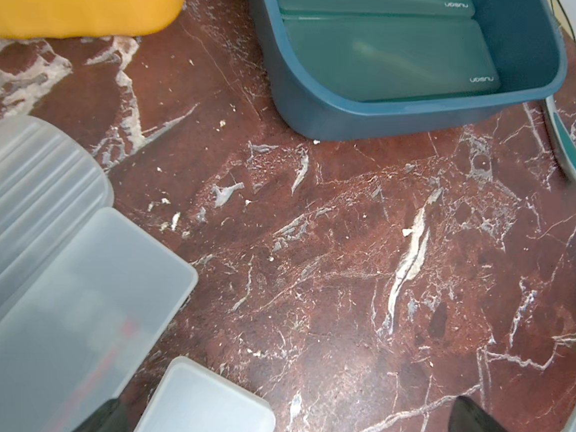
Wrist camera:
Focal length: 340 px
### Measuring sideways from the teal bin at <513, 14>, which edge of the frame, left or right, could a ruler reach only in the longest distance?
left

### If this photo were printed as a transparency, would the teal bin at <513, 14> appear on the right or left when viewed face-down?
left

